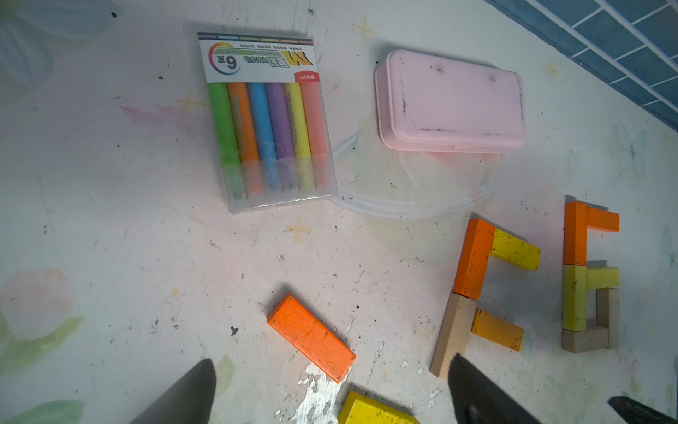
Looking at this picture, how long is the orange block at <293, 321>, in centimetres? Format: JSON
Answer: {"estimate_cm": 9.1}
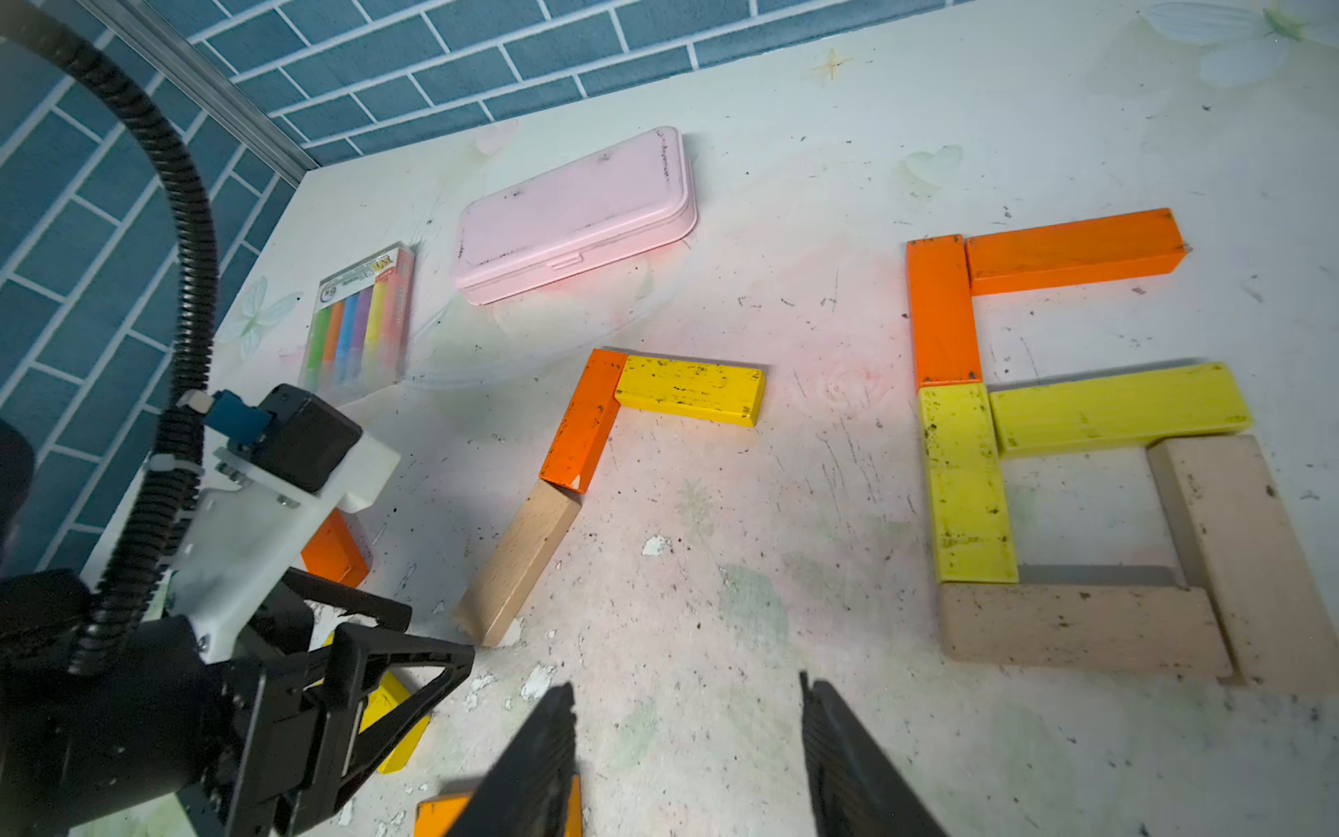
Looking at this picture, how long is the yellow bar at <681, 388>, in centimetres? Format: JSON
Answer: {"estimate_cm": 9.1}
